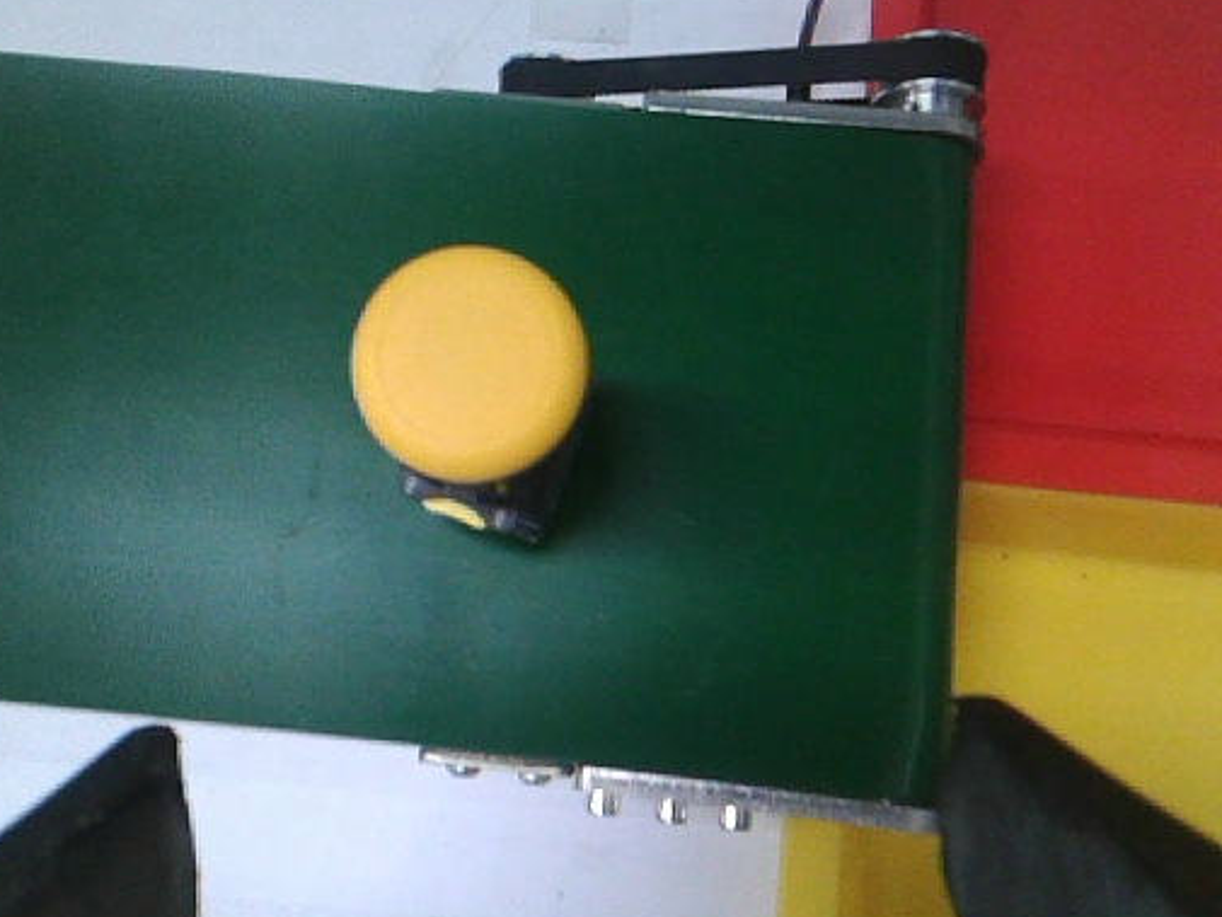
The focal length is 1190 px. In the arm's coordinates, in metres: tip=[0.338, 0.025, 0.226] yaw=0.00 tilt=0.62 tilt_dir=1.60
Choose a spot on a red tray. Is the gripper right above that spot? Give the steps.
Red tray: pixel (1143, 194)
Where the gripper would land: (602, 804)
Error right in the image: about 0.160 m
Error up in the image: about 0.165 m
Image right, in the arm's axes = (cos(yaw), sin(yaw)) = (cos(0.00), sin(0.00)) = (1.000, 0.000)
Image up, in the arm's axes = (-sin(yaw), cos(yaw)) = (0.000, 1.000)
Move = error right * image right + error up * image up = 0.160 * (1.000, 0.000) + 0.165 * (0.000, 1.000) = (0.160, 0.165) m
Goal = tip + move = (0.338, 0.025) + (0.160, 0.165) = (0.498, 0.190) m
Length of the move = sqrt(0.160^2 + 0.165^2) = 0.230 m
Lined up (within 0.02 m)? 0.230 >= 0.02, so no
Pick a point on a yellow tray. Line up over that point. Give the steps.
Yellow tray: pixel (1143, 654)
Where the gripper would land: (602, 804)
Error right in the image: about 0.143 m
Error up in the image: about 0.035 m
Image right, in the arm's axes = (cos(yaw), sin(yaw)) = (cos(0.00), sin(0.00)) = (1.000, 0.000)
Image up, in the arm's axes = (-sin(yaw), cos(yaw)) = (0.000, 1.000)
Move = error right * image right + error up * image up = 0.143 * (1.000, 0.000) + 0.035 * (0.000, 1.000) = (0.143, 0.035) m
Goal = tip + move = (0.338, 0.025) + (0.143, 0.035) = (0.481, 0.060) m
Length of the move = sqrt(0.143^2 + 0.035^2) = 0.147 m
Lined up before moving (within 0.02 m)? 0.147 >= 0.02, so no
